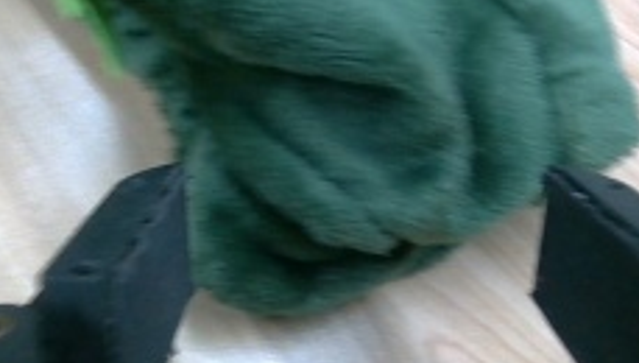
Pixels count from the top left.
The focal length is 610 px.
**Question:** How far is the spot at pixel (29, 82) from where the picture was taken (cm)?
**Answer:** 15.4 centimetres

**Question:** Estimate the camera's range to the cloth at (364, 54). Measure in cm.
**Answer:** 9.8 centimetres

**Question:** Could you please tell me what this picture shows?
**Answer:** It shows a soft, fuzzy dark green fabric item lying on a pale wood-grain surface, with a black gripper's fingers on either side of it.

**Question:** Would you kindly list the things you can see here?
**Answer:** A dark green plush fabric item, a pale wood-grain surface, two black gripper fingers and a bit of bright green at the top left.

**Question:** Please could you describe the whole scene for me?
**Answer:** A crumpled, plush-looking dark green item fills the upper middle of the view, with a small bright green edge showing at the top left. It rests on a light surface with a wood-grain look. Black gripper fingers reach in from the lower left and right, and the image is rather blurry.

